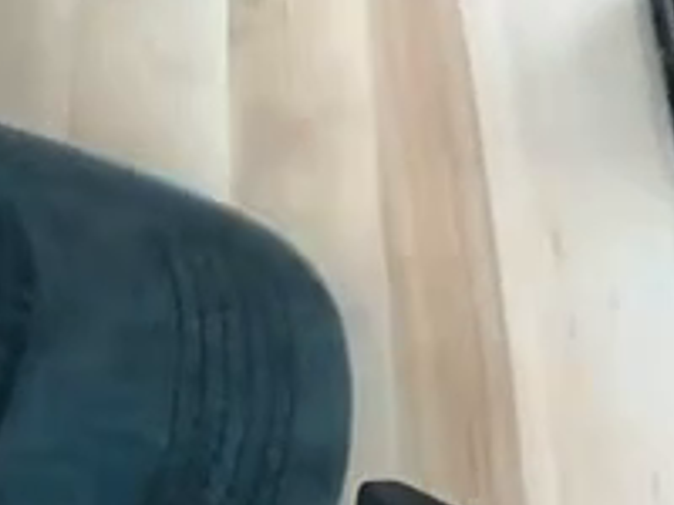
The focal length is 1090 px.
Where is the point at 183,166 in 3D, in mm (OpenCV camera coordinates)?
(-43, -24, 303)

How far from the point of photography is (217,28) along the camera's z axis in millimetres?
327

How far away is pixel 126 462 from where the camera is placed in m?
0.21

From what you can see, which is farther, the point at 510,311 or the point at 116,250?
the point at 510,311

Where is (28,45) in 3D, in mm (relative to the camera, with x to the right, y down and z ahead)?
(-86, -59, 302)

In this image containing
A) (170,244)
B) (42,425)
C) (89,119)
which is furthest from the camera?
(89,119)

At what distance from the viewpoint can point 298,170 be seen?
0.32 m

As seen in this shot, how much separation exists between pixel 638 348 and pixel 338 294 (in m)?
0.09

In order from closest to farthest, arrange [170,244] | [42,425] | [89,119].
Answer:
[42,425]
[170,244]
[89,119]

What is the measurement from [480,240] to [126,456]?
0.14m

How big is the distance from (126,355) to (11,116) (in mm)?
101

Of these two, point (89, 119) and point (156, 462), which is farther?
point (89, 119)

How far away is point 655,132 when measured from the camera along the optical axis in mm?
367

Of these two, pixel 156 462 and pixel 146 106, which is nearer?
pixel 156 462

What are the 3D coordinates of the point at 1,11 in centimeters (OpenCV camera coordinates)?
(-9.5, -6.9, 30.3)

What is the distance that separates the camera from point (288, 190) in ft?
1.02

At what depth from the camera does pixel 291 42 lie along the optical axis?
0.33 m

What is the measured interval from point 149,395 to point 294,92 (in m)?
0.13

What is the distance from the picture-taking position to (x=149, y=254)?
0.790 feet

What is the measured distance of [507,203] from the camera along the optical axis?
1.104 feet

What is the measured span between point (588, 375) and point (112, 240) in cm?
14.8

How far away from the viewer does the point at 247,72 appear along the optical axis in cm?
32.4

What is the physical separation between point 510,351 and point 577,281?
33 mm
